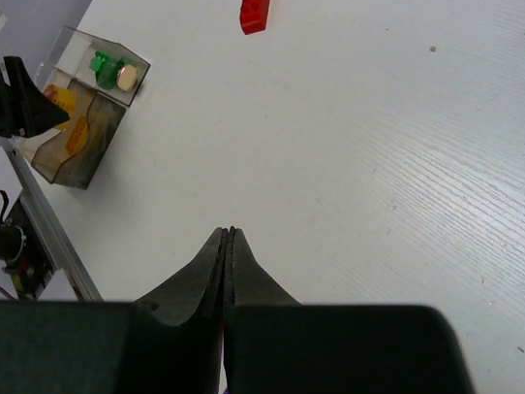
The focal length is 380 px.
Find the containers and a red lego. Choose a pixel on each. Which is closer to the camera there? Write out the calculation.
Containers: pixel (90, 103), depth ≈ 59.2 cm
Red lego: pixel (256, 8), depth ≈ 48.5 cm
Comparison: 48.5 < 59.2
Closer: red lego
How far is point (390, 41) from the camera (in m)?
0.388
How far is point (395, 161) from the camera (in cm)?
35.6
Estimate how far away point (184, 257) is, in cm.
47.7
